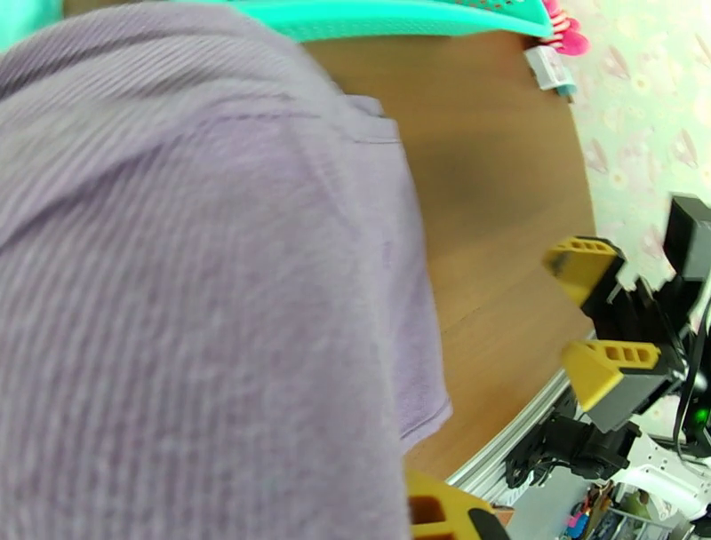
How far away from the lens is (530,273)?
0.390 meters

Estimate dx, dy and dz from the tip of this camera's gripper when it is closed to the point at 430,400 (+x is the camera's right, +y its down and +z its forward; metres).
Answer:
(0.072, 0.049, 0.200)

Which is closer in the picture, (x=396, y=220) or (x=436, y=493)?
(x=436, y=493)

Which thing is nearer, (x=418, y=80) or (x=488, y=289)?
(x=418, y=80)

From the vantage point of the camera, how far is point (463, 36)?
32.2cm

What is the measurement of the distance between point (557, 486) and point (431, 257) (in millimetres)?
578

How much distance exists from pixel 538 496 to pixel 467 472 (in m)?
0.284

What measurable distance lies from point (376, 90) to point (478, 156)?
0.128m

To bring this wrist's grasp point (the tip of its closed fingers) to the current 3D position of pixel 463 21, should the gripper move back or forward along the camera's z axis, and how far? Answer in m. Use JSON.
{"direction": "forward", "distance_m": 0.091}

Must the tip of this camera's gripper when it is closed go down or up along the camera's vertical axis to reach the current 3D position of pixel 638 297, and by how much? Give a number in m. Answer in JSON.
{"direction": "up", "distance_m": 0.036}

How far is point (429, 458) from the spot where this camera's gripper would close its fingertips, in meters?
0.281

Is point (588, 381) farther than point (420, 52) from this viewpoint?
No

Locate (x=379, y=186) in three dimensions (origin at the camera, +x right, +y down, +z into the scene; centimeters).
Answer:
(2.7, -6.5, 25.6)

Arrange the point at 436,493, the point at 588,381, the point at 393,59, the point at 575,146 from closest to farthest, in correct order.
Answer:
1. the point at 436,493
2. the point at 588,381
3. the point at 393,59
4. the point at 575,146

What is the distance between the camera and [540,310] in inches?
16.08

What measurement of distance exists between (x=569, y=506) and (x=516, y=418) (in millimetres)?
519

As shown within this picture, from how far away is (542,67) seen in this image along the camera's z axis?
1.249 ft

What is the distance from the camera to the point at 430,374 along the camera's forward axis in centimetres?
28.9

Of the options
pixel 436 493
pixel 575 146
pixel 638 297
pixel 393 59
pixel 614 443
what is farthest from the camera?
pixel 575 146

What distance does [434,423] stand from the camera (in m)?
0.297

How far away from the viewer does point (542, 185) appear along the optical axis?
1.311 ft

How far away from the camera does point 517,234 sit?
0.373 metres

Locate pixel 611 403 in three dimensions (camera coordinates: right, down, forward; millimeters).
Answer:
(155, 70, 159)

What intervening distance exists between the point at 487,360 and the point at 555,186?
0.821 ft

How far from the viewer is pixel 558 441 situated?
0.408 metres

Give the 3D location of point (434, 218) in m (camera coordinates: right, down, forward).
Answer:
(0.079, -0.052, 0.307)

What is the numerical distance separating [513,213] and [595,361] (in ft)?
0.793
